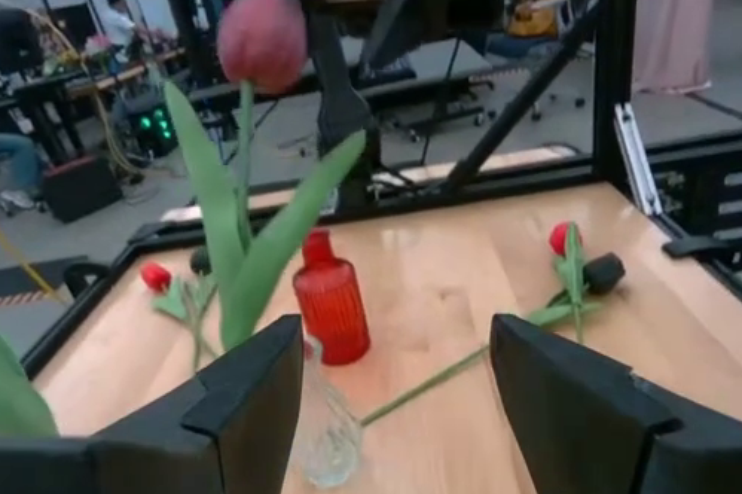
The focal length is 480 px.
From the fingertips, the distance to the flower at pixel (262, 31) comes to 5 in.
